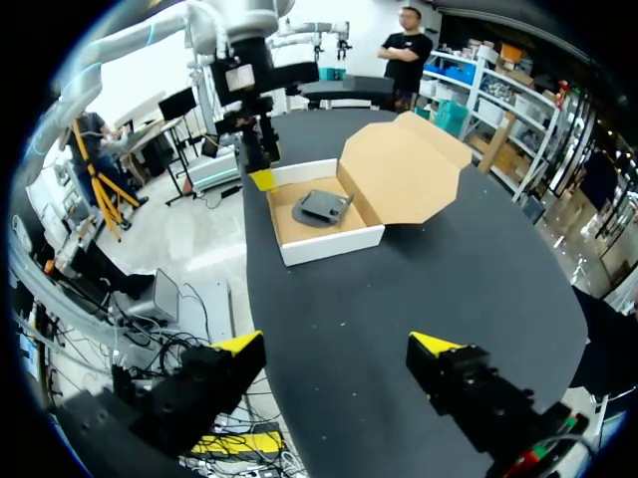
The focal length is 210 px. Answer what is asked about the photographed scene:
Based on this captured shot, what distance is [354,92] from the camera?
1153 millimetres

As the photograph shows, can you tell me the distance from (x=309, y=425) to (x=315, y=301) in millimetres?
157

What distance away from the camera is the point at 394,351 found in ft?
0.740

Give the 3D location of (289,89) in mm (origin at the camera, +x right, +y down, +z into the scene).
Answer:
(-50, -191, 180)

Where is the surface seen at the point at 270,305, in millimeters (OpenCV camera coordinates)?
(-81, 65, 258)

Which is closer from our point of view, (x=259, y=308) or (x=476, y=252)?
(x=259, y=308)

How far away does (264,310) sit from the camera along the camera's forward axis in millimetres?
253

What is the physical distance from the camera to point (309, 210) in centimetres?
33.1

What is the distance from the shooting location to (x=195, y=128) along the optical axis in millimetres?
2218

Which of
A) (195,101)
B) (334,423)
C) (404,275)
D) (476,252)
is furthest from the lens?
(195,101)

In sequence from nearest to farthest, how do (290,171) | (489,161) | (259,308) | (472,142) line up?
(259,308) → (290,171) → (489,161) → (472,142)

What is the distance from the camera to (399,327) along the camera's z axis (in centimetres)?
24.3

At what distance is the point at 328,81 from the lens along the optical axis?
1552mm

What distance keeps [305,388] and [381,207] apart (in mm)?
264

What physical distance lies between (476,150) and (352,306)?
3114mm

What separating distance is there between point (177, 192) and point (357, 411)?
93.97 inches

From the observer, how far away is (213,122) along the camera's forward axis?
140.2 cm

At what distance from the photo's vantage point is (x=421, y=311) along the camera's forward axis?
0.840 feet

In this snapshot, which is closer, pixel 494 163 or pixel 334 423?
pixel 334 423

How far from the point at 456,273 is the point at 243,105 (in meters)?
0.366

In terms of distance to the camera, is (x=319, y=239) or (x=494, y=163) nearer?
(x=319, y=239)

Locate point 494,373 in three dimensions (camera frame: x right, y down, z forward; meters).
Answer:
(0.060, 0.044, 0.051)

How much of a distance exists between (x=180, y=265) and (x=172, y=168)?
69.29 inches
